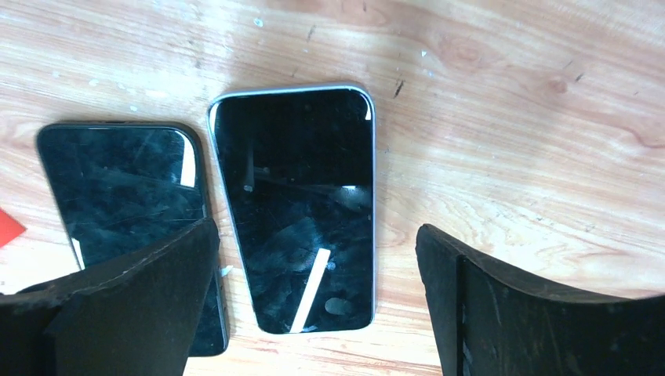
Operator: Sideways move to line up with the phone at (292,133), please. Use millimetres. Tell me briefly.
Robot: I'd say 10 millimeters left.
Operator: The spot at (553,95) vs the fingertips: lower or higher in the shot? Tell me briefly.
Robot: The spot at (553,95) is higher in the shot.
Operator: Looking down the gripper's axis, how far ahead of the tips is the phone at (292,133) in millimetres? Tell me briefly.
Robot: 29 millimeters more.
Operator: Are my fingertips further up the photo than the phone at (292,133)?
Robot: No.
